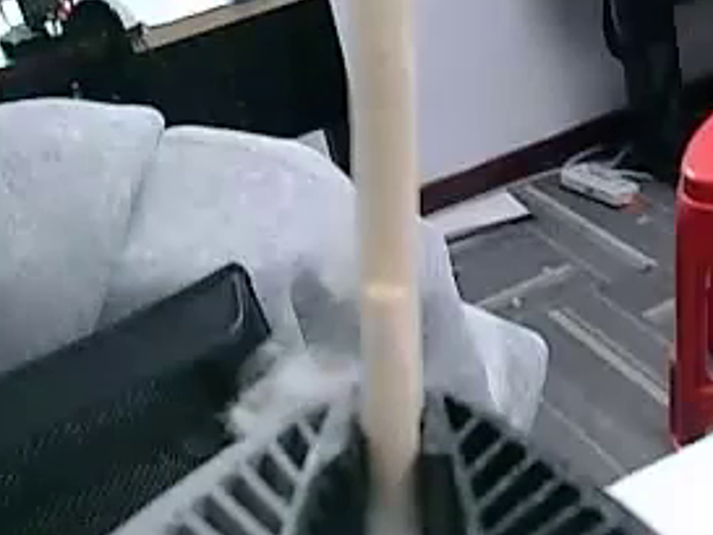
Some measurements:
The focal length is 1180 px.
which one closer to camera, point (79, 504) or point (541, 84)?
point (79, 504)

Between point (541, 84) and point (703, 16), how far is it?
~1.3 feet

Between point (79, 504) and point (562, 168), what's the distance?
~6.5 feet

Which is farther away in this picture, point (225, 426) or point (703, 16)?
point (703, 16)

